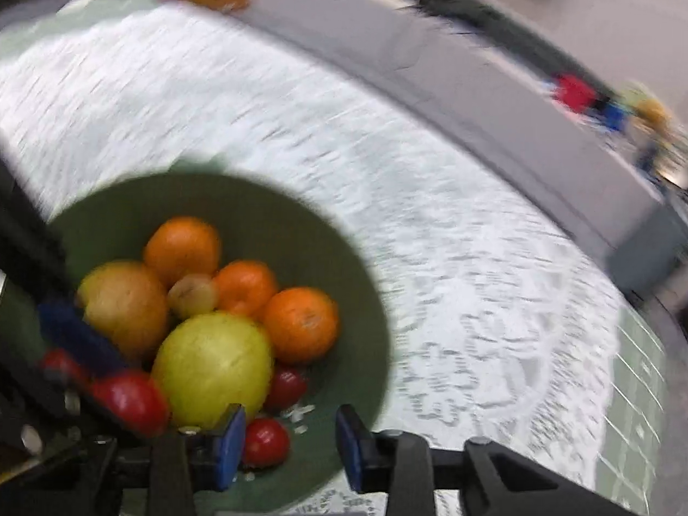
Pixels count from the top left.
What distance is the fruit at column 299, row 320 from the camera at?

About 22.1 centimetres

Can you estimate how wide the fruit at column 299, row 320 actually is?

About 4.1 centimetres

